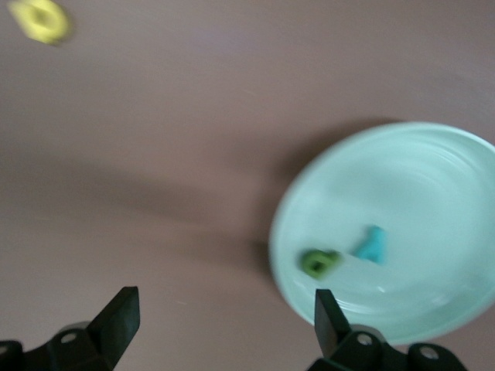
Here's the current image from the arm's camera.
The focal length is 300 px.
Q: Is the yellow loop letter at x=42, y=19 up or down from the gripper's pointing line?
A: Up
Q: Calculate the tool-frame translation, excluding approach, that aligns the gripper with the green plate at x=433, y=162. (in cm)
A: Right by 16 cm, up by 7 cm
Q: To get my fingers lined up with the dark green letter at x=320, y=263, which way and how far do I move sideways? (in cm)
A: Right by 7 cm
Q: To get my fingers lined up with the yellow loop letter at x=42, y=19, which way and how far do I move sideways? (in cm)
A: Left by 13 cm
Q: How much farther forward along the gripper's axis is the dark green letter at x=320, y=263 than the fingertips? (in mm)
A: 99 mm
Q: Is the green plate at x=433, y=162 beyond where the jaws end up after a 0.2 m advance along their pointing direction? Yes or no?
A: No
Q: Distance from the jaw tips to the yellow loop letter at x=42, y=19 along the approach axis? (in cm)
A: 6 cm
